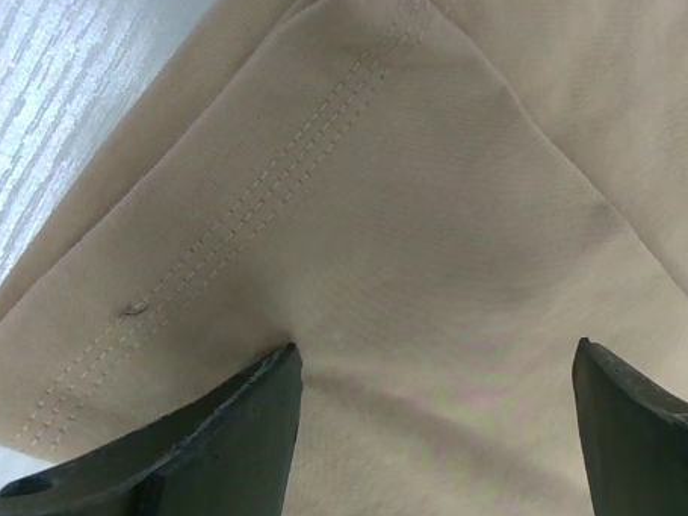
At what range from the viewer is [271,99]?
0.437ft

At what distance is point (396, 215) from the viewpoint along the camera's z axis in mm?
146

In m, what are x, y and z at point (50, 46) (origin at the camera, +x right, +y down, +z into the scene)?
(-0.051, -0.038, 0.127)

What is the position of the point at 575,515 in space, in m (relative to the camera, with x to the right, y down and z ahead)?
(0.068, 0.076, 0.183)

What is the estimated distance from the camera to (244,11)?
12.9 cm

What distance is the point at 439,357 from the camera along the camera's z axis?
15.8 cm

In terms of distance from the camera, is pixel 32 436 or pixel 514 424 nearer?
pixel 32 436

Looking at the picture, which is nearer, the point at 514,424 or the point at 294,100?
the point at 294,100

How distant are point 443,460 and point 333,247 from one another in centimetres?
6.6

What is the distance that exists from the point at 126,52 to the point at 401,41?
5.2cm

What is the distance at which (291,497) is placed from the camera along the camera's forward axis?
0.542 feet

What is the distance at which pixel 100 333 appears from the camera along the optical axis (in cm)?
14.3

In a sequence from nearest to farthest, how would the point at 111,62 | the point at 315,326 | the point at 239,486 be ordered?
the point at 239,486 → the point at 111,62 → the point at 315,326

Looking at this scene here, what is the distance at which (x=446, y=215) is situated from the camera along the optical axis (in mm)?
148

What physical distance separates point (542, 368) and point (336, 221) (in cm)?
6.8

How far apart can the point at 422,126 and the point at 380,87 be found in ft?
0.041

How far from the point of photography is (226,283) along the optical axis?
144 mm

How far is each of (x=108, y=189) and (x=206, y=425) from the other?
59mm

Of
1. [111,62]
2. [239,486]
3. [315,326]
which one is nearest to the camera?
[239,486]

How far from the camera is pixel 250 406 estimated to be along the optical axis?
11.1 cm

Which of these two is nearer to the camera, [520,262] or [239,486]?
[239,486]

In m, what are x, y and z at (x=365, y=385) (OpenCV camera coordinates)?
(0.005, 0.031, 0.158)

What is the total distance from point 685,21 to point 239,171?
0.109 metres
